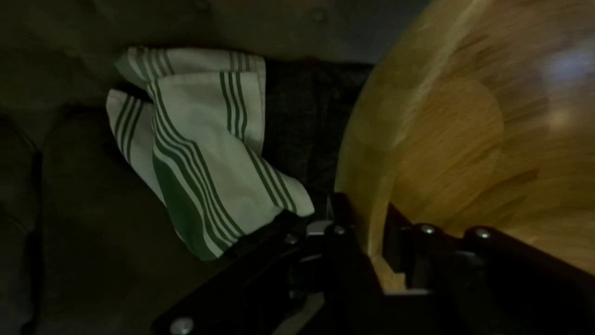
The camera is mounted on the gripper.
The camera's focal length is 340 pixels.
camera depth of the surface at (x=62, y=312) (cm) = 61
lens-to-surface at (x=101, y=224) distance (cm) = 62
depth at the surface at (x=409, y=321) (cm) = 8
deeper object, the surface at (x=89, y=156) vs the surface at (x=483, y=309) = surface at (x=89, y=156)
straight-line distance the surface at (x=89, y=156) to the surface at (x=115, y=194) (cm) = 8
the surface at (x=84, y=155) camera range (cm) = 62
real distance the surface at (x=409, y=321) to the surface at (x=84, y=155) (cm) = 68
